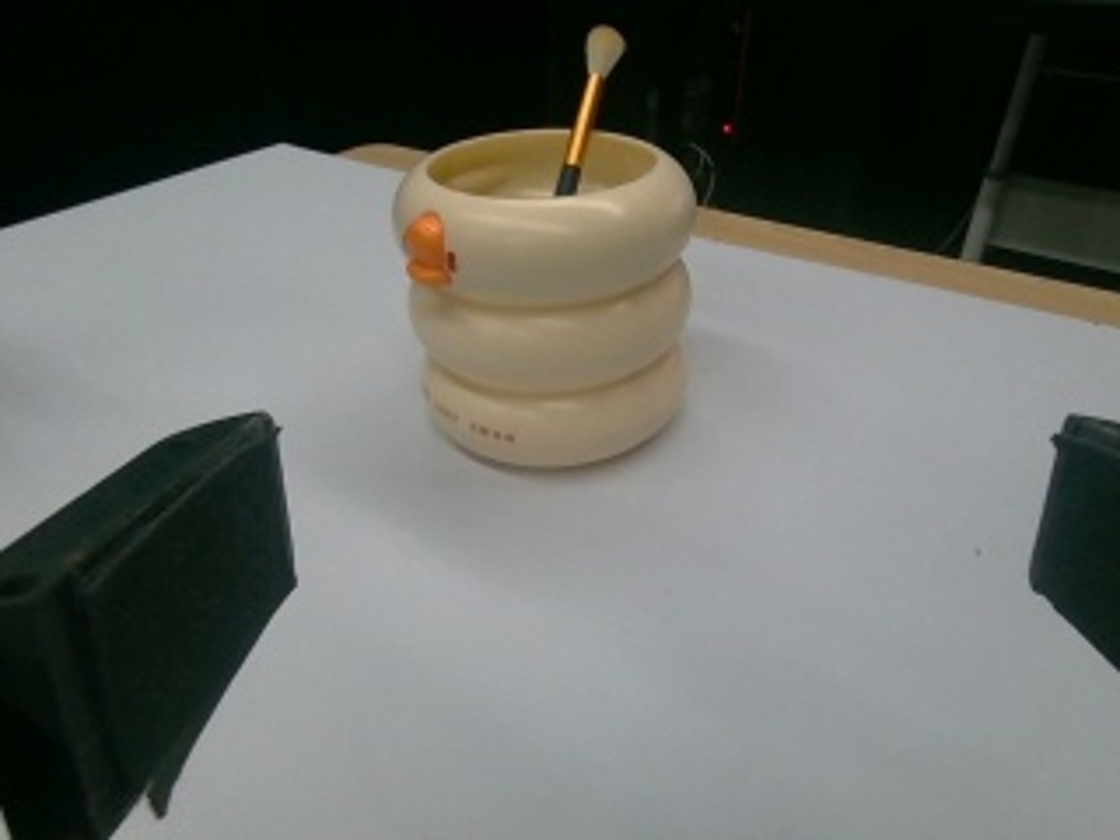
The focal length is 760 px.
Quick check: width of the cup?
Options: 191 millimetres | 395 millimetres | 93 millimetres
93 millimetres

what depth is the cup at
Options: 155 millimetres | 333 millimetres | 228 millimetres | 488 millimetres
228 millimetres

